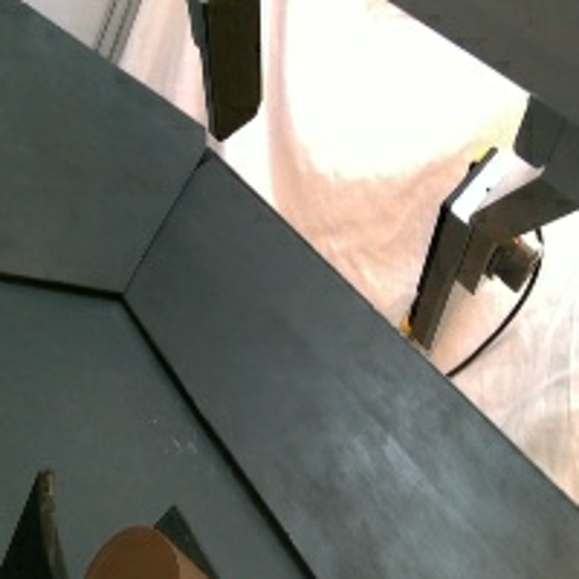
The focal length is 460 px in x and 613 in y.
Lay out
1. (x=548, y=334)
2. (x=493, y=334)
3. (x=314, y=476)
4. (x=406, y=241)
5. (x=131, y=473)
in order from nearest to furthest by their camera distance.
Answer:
(x=131, y=473) → (x=314, y=476) → (x=548, y=334) → (x=493, y=334) → (x=406, y=241)

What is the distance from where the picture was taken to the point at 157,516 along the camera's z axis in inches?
12.60

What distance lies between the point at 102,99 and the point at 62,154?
7.9cm

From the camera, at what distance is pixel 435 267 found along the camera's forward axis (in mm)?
119

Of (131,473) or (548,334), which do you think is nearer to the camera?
(131,473)

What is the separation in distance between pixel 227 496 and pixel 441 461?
194mm

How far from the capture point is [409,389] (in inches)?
17.67

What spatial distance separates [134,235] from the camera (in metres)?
0.535

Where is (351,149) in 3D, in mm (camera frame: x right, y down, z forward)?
(88, -149, 643)

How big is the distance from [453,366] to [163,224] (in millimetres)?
384

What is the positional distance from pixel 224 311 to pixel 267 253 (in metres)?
0.083

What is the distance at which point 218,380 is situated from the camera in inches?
17.83

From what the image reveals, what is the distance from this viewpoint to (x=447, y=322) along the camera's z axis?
557 mm

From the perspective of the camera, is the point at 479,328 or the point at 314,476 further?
the point at 479,328

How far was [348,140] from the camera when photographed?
2.124 ft

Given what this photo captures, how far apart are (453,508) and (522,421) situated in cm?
11.4

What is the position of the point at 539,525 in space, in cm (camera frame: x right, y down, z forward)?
(21.4, 15.1, 38.1)

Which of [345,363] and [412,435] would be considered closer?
[412,435]

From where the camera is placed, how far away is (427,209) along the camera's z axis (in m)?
0.581

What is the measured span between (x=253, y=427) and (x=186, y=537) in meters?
0.159

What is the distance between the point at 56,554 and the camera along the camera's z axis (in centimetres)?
18.1

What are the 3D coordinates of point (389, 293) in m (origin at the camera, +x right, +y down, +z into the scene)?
(0.131, 0.004, 0.595)

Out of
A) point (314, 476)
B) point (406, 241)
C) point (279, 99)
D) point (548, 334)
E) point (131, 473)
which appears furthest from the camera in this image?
point (279, 99)
